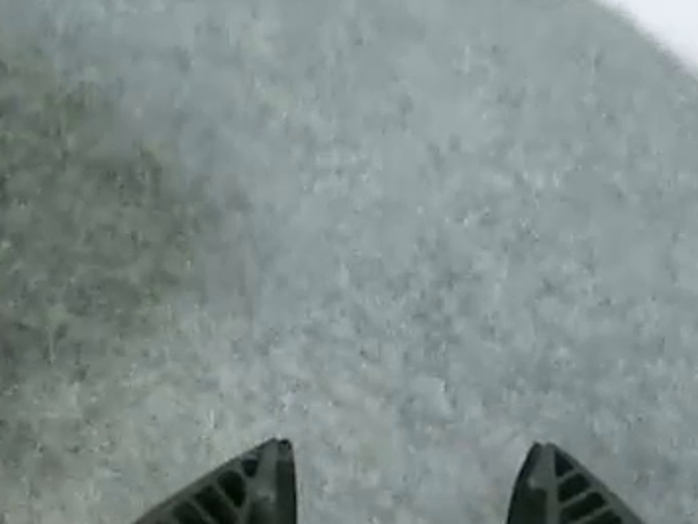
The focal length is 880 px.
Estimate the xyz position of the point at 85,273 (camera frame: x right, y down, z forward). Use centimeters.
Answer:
(-9.8, 0.5, 33.1)

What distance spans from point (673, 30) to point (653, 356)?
0.185 meters

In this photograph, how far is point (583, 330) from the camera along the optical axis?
1.268 feet

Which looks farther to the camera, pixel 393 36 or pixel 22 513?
pixel 393 36

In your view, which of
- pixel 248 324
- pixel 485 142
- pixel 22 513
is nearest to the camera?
pixel 22 513

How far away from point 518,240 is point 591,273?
37mm

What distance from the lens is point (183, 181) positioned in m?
0.360

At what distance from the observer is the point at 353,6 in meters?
0.418

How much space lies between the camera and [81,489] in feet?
0.969

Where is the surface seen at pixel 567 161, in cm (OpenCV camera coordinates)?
(10.4, -4.7, 42.5)

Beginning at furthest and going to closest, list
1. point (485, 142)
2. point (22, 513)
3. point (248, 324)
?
1. point (485, 142)
2. point (248, 324)
3. point (22, 513)

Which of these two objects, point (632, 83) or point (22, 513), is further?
point (632, 83)

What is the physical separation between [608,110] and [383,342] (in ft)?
0.592

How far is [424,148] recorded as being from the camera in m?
0.402

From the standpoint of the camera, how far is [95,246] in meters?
0.337

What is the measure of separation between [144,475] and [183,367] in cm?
4.3

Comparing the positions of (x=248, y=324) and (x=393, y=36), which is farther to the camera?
(x=393, y=36)

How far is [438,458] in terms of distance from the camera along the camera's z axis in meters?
0.340

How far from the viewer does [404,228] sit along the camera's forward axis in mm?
382

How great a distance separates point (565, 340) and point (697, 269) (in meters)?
0.086

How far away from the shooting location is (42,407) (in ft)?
1.004

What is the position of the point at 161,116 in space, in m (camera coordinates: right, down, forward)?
(-0.076, -0.059, 0.369)

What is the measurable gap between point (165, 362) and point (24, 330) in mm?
50
